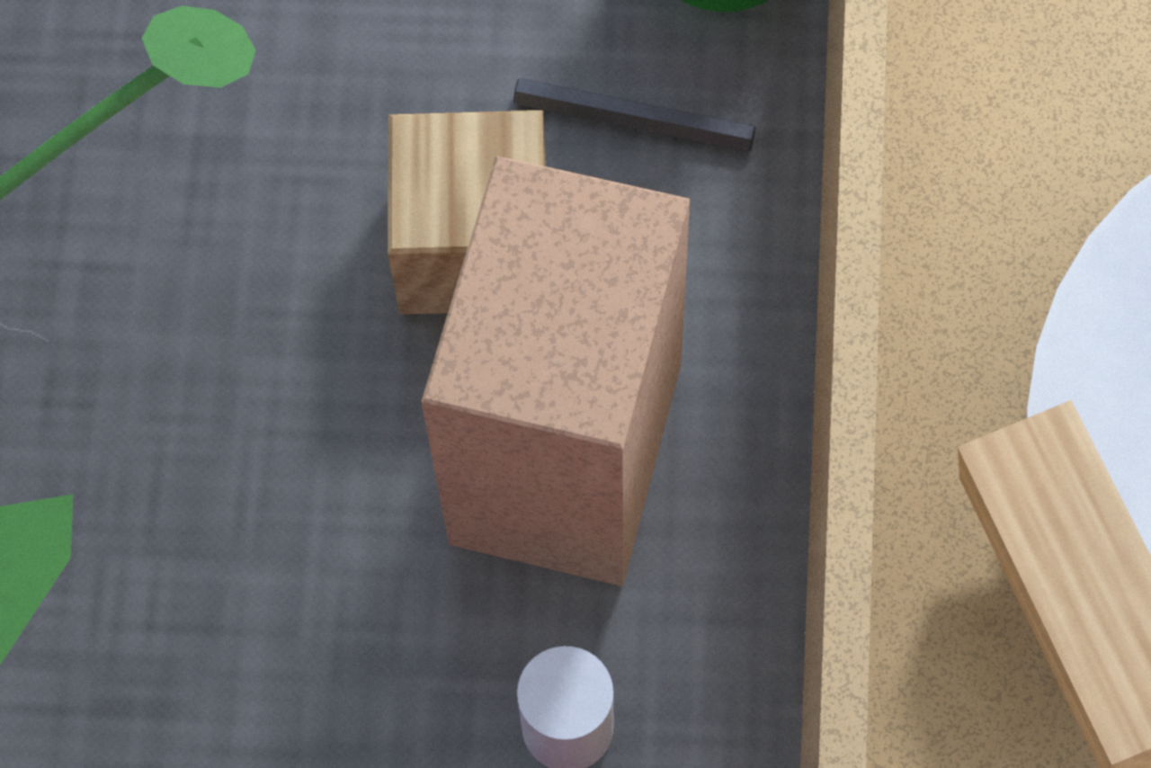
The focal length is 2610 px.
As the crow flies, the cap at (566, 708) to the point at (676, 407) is 99 millimeters.
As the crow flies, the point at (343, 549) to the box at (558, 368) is 115 millimeters.
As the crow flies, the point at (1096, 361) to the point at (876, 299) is 83 millimeters.
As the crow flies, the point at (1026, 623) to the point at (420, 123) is 199 millimeters.
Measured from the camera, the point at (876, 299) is 608 millimeters away.
